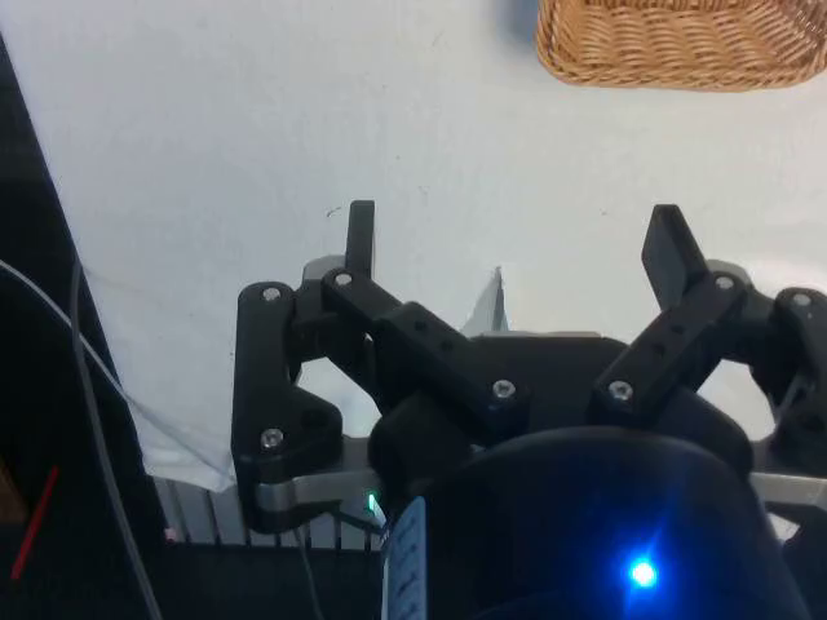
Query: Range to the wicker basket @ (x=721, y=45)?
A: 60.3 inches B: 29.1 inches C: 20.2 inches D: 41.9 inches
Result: C: 20.2 inches
